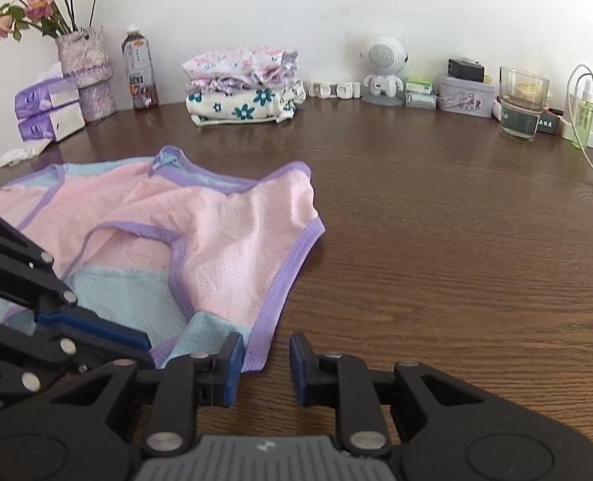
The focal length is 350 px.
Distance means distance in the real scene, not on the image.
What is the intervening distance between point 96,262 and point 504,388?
287mm

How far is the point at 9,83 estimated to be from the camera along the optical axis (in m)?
0.799

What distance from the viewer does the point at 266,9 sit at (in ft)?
1.946

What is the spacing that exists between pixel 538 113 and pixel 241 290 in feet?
1.692

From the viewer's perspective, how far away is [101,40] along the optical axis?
0.633 m

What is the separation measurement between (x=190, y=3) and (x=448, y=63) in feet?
1.808

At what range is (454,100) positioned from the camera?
548mm

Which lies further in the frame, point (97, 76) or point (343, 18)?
point (97, 76)

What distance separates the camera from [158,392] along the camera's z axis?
0.236 feet

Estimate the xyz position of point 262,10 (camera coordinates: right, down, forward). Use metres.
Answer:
(-0.060, -0.473, 0.596)

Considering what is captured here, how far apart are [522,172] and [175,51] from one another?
2.372 feet

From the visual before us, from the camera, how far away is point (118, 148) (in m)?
0.489

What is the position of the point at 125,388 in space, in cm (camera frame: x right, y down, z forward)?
(-4.2, 3.7, 7.3)

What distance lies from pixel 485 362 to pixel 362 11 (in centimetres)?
64.8

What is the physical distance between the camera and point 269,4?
1.923ft

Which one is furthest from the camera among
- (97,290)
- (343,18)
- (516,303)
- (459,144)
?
(343,18)

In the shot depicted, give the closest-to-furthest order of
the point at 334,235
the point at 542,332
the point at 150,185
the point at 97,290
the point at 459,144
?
the point at 542,332 → the point at 97,290 → the point at 334,235 → the point at 150,185 → the point at 459,144

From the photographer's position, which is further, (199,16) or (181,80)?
(181,80)

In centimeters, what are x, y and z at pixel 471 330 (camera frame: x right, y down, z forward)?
(10.2, 5.0, 17.8)

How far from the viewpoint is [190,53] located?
0.675 meters

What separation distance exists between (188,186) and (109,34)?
68.8 centimetres

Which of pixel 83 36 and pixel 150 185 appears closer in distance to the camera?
pixel 150 185

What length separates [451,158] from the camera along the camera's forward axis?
380 mm
